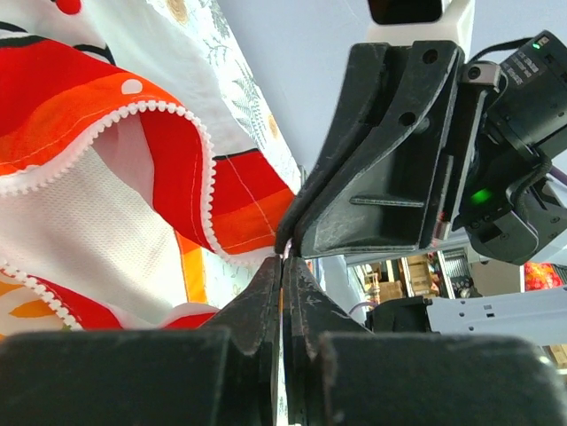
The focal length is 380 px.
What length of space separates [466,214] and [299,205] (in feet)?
0.58

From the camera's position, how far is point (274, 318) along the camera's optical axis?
0.09 m

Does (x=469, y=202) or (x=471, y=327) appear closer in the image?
(x=469, y=202)

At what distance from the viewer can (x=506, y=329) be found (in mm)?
398

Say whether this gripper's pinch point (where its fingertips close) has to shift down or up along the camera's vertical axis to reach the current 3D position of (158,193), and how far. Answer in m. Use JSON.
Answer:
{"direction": "up", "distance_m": 0.030}

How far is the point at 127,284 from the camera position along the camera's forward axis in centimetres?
19.9

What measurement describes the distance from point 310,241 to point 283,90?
0.45 meters

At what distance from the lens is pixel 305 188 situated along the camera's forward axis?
0.16 metres

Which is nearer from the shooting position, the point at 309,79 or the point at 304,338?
the point at 304,338

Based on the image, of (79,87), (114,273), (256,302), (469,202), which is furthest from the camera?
(469,202)

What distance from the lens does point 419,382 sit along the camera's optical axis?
3.0 cm

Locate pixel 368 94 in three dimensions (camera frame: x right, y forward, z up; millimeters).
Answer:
(41, 180, 56)

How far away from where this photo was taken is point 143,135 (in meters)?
0.17

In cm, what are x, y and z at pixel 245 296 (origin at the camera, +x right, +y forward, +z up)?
(-1.0, 9.8, -2.2)

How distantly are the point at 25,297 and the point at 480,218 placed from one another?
0.27 metres

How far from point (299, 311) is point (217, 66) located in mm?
361

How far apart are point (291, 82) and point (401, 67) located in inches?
15.06

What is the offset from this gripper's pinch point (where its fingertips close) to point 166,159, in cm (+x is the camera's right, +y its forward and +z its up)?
(-5.4, 2.1, 4.4)

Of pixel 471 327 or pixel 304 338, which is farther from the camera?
pixel 471 327

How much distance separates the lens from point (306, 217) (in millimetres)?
149

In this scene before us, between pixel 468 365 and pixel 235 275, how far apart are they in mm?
302

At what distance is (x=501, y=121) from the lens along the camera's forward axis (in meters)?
0.23

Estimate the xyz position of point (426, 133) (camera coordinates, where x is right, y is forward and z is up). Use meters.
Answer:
(0.068, 0.178, 0.037)

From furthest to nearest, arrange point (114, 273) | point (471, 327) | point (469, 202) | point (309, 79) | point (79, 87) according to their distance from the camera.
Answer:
point (309, 79) > point (471, 327) > point (469, 202) > point (114, 273) > point (79, 87)

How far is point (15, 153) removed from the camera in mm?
149

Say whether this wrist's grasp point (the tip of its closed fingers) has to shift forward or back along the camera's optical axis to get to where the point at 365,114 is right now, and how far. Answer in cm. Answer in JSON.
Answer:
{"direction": "forward", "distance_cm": 2.8}

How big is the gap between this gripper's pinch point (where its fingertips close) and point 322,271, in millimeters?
488
